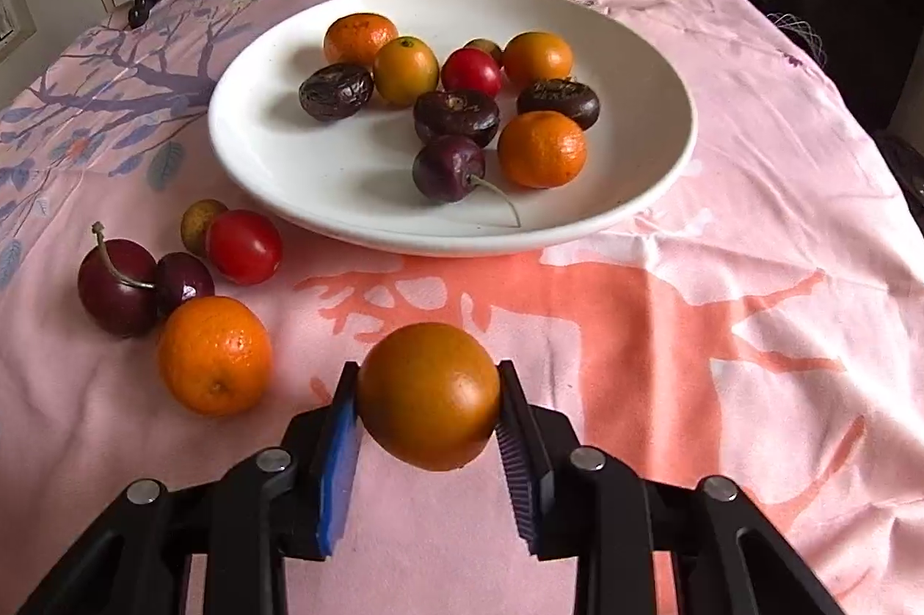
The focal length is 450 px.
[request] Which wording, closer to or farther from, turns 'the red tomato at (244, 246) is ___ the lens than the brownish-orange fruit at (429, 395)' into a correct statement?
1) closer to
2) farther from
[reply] 2
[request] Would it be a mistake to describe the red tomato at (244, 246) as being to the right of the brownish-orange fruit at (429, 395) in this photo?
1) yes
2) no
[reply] 1
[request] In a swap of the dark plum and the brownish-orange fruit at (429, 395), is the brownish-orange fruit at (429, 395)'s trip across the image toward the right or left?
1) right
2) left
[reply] 2
